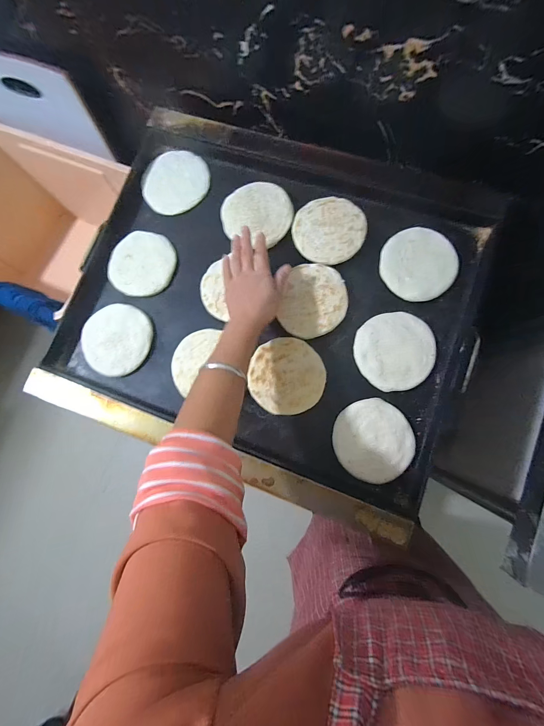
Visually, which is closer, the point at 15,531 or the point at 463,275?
the point at 463,275

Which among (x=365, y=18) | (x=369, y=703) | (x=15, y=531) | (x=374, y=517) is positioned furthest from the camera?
(x=15, y=531)

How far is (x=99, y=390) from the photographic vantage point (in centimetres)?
50.6

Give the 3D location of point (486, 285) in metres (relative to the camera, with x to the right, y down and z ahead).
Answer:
(0.618, -0.222, 0.864)

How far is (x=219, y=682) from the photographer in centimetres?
15.1

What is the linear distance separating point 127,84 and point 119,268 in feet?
1.24

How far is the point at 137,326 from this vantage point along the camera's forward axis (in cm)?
54.0

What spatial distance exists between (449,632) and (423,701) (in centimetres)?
6.6

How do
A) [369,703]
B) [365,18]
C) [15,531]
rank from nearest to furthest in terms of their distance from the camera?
[369,703]
[365,18]
[15,531]

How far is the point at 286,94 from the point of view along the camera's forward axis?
1.643 feet

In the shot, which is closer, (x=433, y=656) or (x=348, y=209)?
(x=433, y=656)

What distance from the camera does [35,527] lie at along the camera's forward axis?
1531 millimetres

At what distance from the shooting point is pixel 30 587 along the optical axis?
1492mm

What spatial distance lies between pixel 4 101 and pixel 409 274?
994mm

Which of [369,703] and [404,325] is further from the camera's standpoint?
[404,325]

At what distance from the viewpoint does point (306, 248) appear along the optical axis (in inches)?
20.71

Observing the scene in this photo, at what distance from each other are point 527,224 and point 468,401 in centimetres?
50.7

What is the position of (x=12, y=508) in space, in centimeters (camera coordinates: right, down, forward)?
(-128.7, 71.9, 148.7)

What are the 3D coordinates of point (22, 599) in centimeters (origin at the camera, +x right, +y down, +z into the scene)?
(-122.5, 116.2, 147.6)

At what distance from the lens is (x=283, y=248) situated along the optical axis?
541 millimetres

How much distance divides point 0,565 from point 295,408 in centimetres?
187.9

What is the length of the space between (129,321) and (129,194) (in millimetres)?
252

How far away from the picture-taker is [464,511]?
3.818 feet
